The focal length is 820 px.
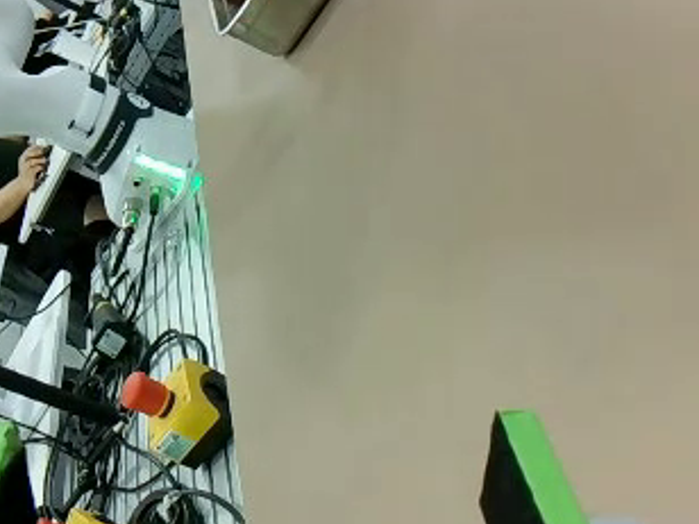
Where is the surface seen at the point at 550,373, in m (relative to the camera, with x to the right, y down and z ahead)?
(0.074, 0.041, 0.294)

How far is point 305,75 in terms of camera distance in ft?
1.957

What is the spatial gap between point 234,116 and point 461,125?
1.070 ft

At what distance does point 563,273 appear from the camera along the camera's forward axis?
309 millimetres

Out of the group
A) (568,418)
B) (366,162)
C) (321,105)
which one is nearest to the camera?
(568,418)

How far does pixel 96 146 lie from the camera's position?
1.108 metres

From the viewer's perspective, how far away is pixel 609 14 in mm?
343

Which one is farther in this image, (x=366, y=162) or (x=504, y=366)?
(x=366, y=162)

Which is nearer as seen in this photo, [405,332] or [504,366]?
[504,366]

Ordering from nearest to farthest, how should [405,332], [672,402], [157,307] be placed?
[672,402] < [405,332] < [157,307]

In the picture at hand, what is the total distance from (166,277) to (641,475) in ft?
3.067

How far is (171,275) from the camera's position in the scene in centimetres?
110.1

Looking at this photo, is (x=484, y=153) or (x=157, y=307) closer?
(x=484, y=153)

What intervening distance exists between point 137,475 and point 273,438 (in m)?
0.556

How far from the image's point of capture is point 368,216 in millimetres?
444

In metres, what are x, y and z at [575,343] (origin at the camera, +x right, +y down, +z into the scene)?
(0.082, 0.030, 0.291)

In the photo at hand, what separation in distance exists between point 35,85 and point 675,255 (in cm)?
96.7

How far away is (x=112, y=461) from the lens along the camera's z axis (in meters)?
0.990

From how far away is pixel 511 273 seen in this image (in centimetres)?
33.3

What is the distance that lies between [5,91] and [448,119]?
2.590 feet

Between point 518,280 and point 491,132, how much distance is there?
0.088 m

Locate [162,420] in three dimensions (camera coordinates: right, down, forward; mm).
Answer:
(-187, 162, 809)

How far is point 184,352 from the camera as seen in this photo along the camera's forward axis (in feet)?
3.115
